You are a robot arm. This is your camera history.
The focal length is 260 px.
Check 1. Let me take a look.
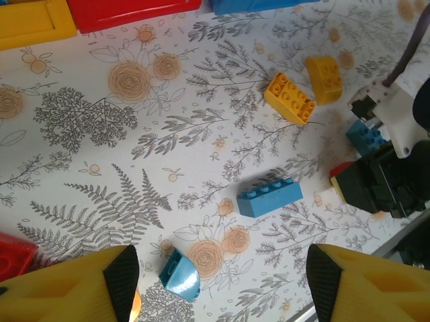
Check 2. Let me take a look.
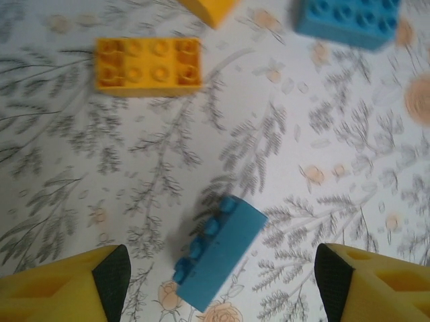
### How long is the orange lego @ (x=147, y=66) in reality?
Approximately 6.3 cm.

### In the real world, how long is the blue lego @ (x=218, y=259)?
Around 6.3 cm, longest side.

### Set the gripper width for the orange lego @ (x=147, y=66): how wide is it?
Around 3.5 cm across.

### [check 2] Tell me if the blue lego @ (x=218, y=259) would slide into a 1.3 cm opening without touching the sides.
No

